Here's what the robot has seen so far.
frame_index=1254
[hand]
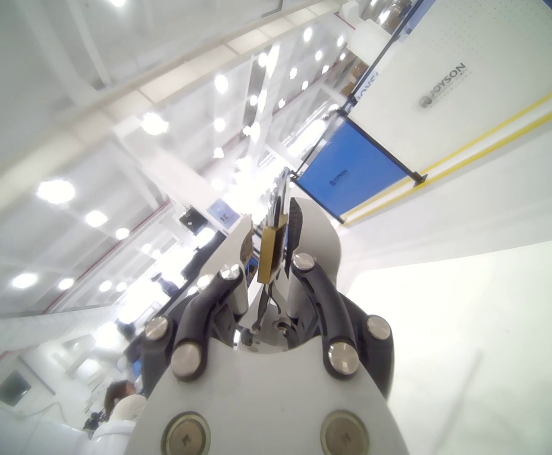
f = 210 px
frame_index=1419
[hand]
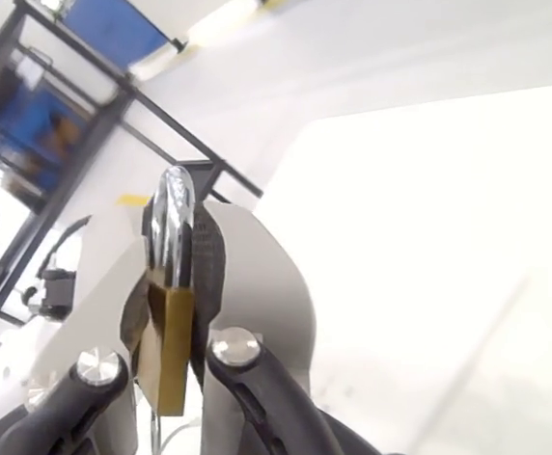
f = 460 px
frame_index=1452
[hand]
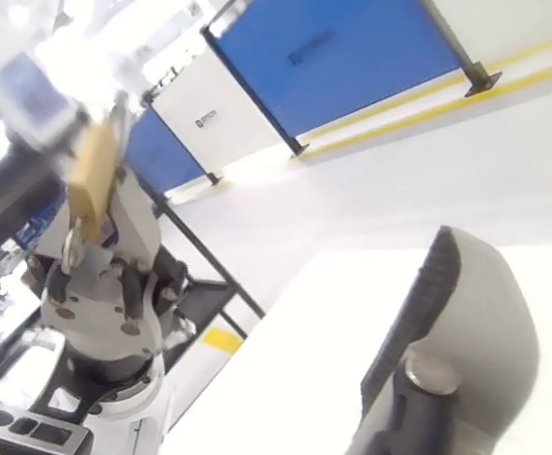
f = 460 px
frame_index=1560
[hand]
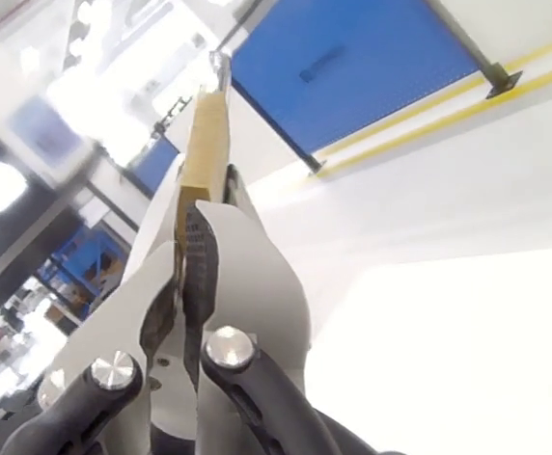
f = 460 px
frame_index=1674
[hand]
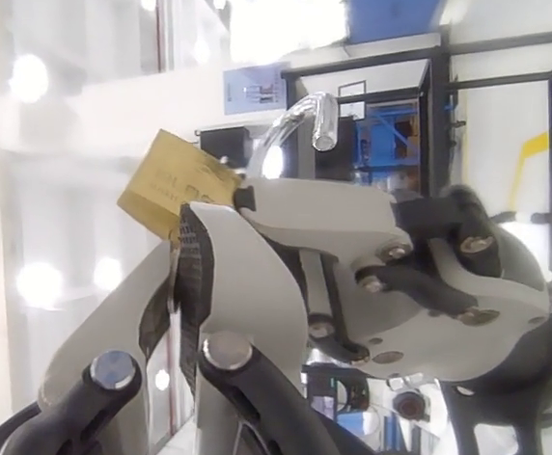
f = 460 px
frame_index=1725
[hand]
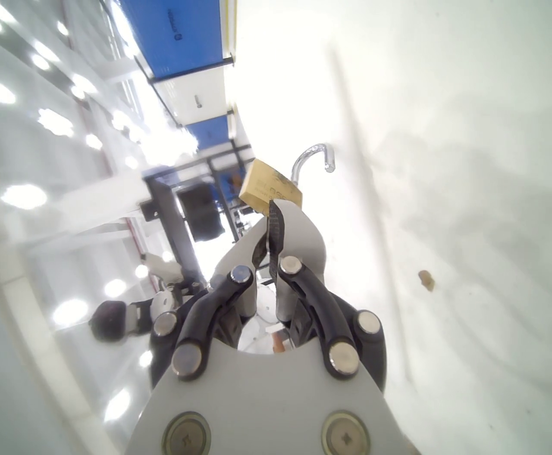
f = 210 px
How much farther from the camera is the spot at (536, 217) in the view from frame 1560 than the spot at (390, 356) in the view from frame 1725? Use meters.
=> 1.366 m
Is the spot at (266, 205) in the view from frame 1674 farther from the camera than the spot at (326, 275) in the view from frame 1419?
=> No
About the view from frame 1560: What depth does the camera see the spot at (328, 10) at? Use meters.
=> ~2.561 m
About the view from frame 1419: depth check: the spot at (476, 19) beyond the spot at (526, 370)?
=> Yes
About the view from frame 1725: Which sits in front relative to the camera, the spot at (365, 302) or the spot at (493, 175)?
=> The spot at (493, 175)
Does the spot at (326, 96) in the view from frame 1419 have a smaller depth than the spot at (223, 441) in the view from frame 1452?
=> No
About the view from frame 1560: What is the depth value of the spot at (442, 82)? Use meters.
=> ~2.592 m
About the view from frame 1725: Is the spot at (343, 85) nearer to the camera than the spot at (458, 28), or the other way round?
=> The spot at (458, 28)
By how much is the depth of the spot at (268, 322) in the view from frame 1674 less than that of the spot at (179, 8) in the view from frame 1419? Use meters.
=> 3.595 m
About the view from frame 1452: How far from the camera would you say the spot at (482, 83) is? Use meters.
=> ~2.483 m
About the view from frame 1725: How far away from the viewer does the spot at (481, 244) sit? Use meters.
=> ~0.114 m
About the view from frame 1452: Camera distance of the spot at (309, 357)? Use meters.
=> ~0.596 m
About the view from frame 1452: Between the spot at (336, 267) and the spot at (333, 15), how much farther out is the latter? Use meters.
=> ~2.088 m
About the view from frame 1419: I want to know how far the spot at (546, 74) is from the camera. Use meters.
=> ~1.328 m
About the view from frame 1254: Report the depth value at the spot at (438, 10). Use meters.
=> ~1.278 m
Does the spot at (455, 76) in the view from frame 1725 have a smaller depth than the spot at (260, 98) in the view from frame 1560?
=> Yes
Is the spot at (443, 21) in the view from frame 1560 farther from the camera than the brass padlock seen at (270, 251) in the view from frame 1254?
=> Yes
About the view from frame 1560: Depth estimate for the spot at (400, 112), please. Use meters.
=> ~2.878 m
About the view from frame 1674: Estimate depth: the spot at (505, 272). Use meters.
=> ~0.172 m
